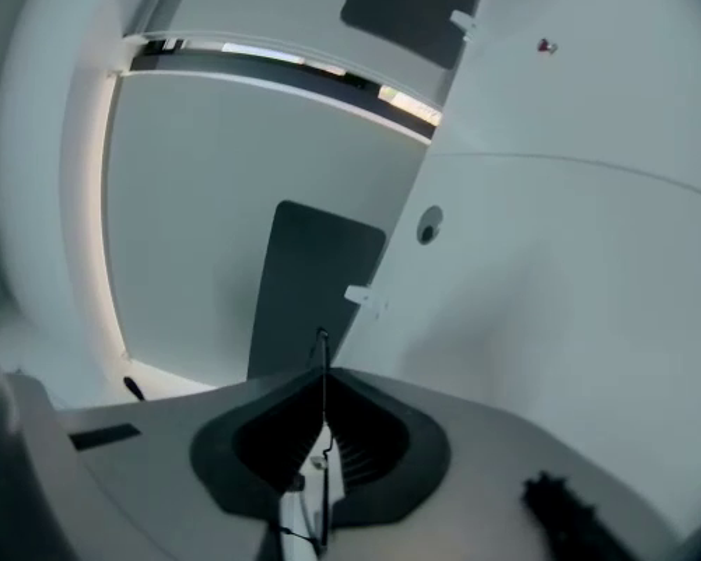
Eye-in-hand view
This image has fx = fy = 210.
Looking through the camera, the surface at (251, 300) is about 26.9 in away.
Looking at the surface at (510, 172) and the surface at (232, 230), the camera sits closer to the surface at (510, 172).
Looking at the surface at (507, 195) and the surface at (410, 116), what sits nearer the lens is the surface at (507, 195).
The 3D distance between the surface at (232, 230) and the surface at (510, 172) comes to 25.8 in.
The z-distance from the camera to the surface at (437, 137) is 14.0 in.
